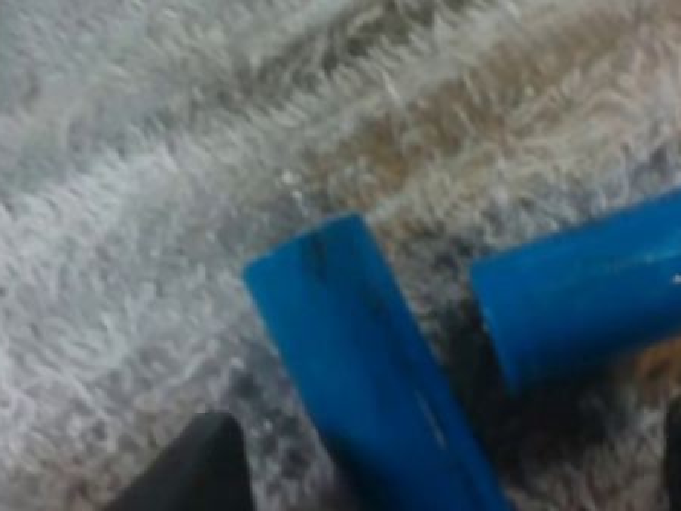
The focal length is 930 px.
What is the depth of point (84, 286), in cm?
13.3
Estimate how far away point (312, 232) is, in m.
0.120
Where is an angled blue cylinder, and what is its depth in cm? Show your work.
Position in the image: (370, 382)
Opposite edges: (318, 430), (441, 369)
Size in the image = sqrt((441 - 318)**2 + (430 - 369)**2) = 137 px
Actual size ~ 1.8 cm
Depth = focal length * actual size / size in the image = 930 * 1.8 / 137 = 12.2 cm
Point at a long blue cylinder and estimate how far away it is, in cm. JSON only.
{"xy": [677, 267], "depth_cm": 11.8}
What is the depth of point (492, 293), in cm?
11.9
